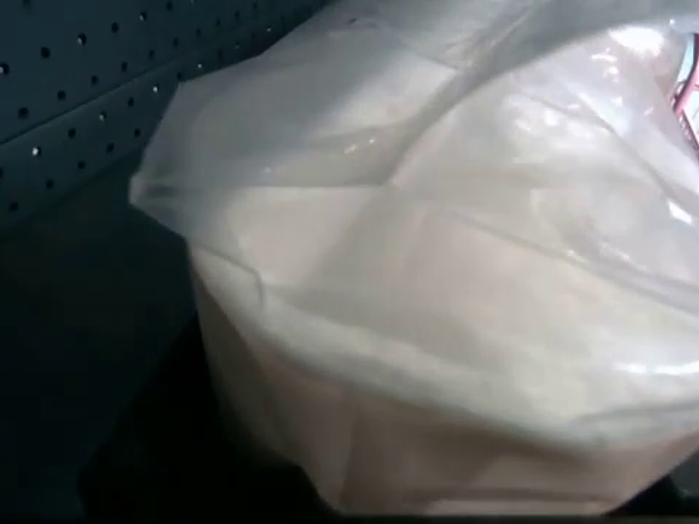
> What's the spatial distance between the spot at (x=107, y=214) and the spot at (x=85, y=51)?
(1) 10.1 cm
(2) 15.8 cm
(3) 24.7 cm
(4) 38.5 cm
(1)
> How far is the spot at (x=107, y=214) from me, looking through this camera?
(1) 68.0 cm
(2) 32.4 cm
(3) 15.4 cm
(2)
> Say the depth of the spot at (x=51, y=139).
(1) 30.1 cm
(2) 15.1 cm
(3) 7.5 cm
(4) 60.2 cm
(1)
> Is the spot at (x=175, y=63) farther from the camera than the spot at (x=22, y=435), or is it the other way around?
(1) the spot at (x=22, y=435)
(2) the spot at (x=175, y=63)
(2)
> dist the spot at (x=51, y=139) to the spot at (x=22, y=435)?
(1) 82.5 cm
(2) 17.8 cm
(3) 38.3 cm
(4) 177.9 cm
(2)
